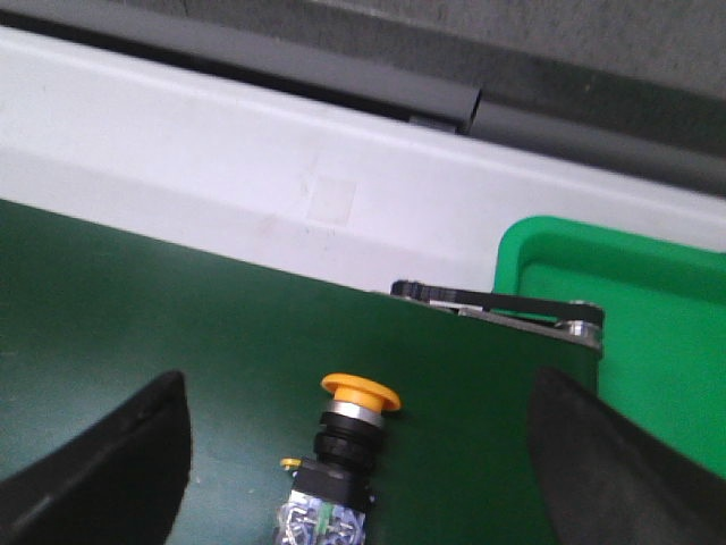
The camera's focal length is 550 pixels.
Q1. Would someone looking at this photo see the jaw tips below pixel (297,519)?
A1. No.

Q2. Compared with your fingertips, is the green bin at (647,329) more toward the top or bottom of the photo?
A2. The green bin at (647,329) is nearer the top of the photo than the fingertips.

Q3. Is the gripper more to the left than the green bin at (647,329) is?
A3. yes

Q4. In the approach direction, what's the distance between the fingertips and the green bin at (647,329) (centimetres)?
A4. About 23.4 centimetres along the axis.

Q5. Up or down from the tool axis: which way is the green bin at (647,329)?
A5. Go down.

